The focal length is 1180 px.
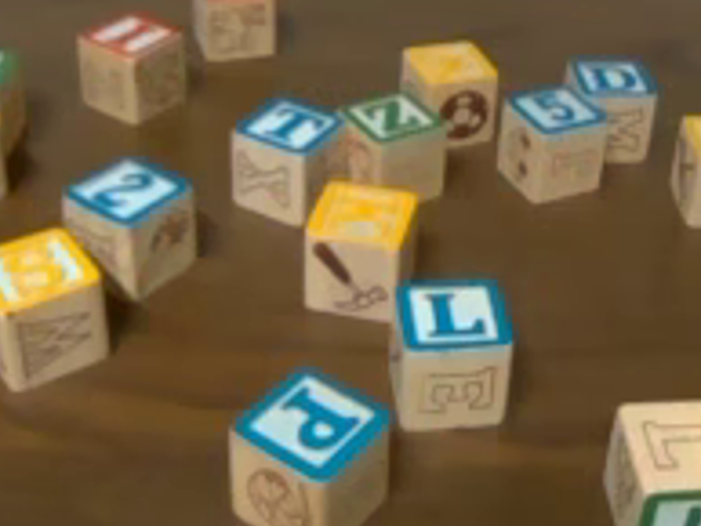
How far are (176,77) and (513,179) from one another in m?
0.142

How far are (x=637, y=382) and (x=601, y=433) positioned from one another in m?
0.026

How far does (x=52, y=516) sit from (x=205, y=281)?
4.02 inches

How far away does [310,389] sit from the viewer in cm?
30.6

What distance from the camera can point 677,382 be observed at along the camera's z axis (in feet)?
1.177

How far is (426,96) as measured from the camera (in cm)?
44.5

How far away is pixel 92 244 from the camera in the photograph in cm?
37.9

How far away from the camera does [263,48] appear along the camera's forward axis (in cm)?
52.1

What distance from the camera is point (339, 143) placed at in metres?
0.409

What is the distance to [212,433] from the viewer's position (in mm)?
340

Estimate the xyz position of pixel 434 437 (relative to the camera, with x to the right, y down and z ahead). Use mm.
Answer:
(25, 49, 339)

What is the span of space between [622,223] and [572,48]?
0.143 meters

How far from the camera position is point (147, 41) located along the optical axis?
46.2 centimetres

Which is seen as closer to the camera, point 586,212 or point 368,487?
point 368,487

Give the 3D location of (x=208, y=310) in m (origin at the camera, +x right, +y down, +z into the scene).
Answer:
(-0.043, 0.014, 0.384)

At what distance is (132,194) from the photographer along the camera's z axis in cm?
37.5

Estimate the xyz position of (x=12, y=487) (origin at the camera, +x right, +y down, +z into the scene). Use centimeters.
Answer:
(-8.6, 5.7, 32.5)

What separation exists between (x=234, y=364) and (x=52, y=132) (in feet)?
0.507

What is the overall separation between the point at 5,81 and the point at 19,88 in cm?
1.6
